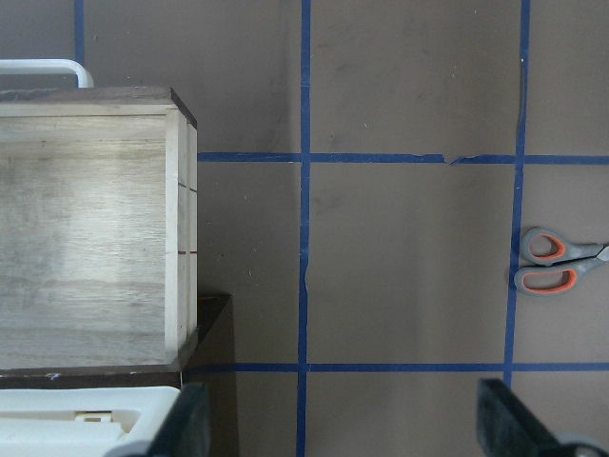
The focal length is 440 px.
The camera's distance to the point at (200, 426) comes out to 5.3 inches.
The point at (341, 235) has a depth from the camera of 19.4 inches.
From where the picture was taken, the point at (363, 361) is about 19.9 inches away.
From where the picture was taken, the point at (375, 113) is about 18.9 inches away.
Along the camera's viewing axis, the point at (548, 391) is 20.2 inches out.
The camera is separated from the point at (198, 283) by 19.5 inches.
